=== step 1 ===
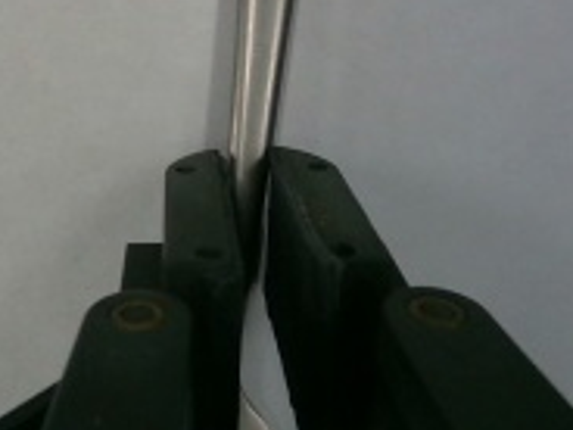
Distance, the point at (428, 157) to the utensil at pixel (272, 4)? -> Looks like 0.04m.
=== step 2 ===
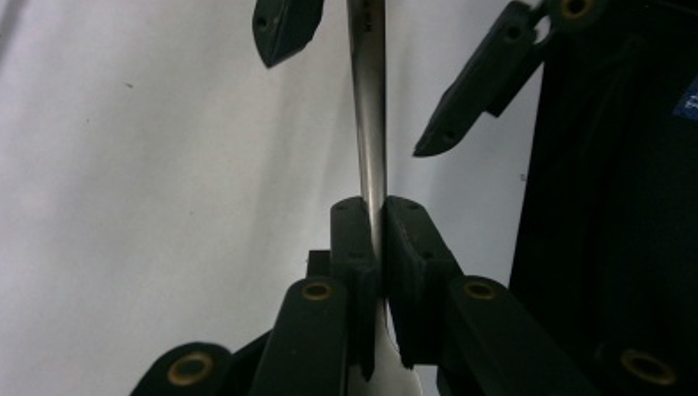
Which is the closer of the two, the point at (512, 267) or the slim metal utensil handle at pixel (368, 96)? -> The slim metal utensil handle at pixel (368, 96) is in front.
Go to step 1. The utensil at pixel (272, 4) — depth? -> 0.11m.
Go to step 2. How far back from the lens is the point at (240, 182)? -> I'd estimate 0.17m.
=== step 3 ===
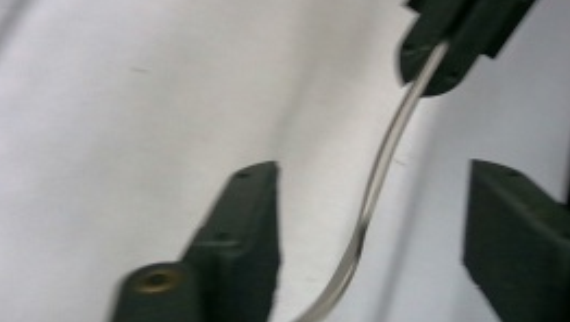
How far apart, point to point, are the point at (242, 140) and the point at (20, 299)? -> Just about 0.10m.
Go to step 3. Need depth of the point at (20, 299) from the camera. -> Depth: 0.18m.
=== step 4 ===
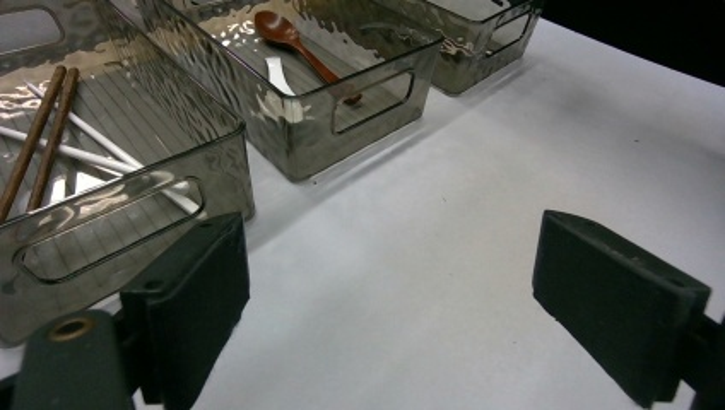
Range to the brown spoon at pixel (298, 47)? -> I'd estimate 0.39m.
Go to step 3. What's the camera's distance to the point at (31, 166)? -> Maybe 0.20m.
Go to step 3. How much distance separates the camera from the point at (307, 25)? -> It's 0.21m away.
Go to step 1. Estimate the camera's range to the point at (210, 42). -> About 0.11m.
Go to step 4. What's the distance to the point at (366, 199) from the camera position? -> 0.28m or so.
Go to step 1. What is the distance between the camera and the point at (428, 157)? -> I'd say 0.12m.
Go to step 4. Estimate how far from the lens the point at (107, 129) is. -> Close to 0.30m.
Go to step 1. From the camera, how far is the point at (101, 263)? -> About 0.11m from the camera.
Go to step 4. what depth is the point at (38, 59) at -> That's 0.33m.
